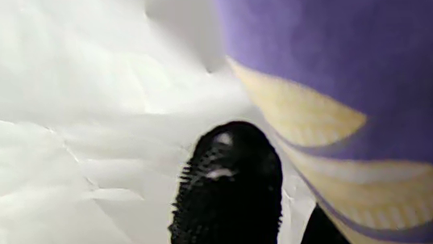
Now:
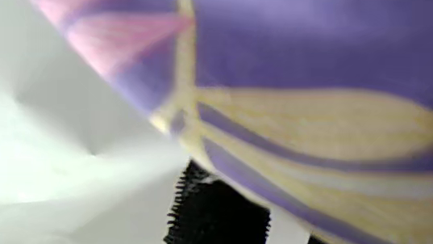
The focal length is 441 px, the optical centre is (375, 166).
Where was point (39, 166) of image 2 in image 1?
[164, 80]
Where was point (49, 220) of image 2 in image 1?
[170, 132]
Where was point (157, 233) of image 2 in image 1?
hidden
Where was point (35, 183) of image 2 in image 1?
[159, 96]
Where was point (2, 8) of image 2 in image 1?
out of view
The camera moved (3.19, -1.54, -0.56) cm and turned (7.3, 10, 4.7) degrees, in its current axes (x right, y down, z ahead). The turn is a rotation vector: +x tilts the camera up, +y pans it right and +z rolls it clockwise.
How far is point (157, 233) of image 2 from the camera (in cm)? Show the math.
Match in image 1: hidden, so can't triangulate
Depth ~ 71.9 cm
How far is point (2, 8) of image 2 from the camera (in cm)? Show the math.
Match in image 1: out of view, so can't triangulate
Depth ~ 47.3 cm
